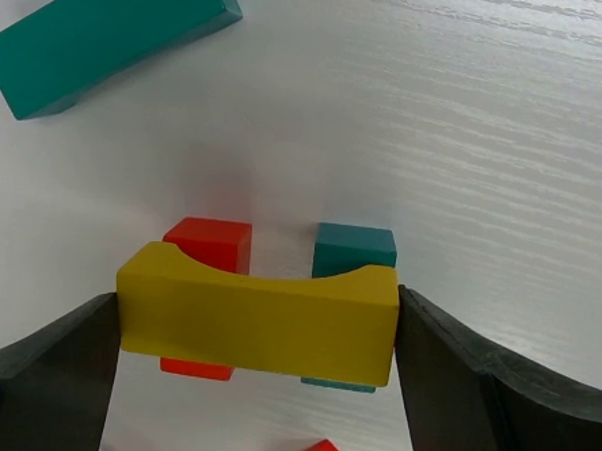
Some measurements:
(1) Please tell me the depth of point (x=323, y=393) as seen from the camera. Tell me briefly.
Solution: Looking through the camera, point (x=323, y=393) is about 20.7 centimetres away.
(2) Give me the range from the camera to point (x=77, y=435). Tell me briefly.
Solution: Along the camera's viewing axis, point (x=77, y=435) is 11.0 centimetres out.
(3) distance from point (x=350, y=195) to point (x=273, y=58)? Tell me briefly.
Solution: A straight line from point (x=350, y=195) to point (x=273, y=58) would be 5.2 centimetres long.
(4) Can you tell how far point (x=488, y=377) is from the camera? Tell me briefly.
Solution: Seen from the camera, point (x=488, y=377) lies at a depth of 8.6 centimetres.
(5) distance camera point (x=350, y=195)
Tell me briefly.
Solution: The z-distance from the camera to point (x=350, y=195) is 18.4 centimetres.
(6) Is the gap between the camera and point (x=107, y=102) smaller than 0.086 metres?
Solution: No
